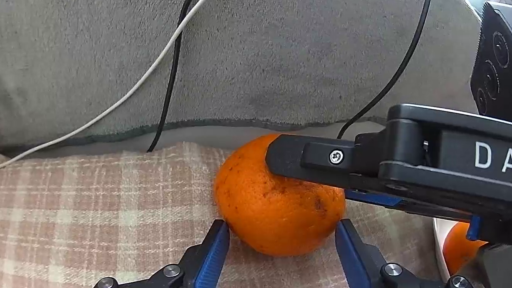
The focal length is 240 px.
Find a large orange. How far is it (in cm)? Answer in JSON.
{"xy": [279, 207], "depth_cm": 10.5}
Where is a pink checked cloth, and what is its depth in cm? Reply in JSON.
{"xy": [94, 215], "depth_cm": 10.9}
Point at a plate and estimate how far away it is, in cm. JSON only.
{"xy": [439, 246], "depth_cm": 14.7}
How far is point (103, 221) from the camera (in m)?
0.109
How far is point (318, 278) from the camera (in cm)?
13.8
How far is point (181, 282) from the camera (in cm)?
7.2
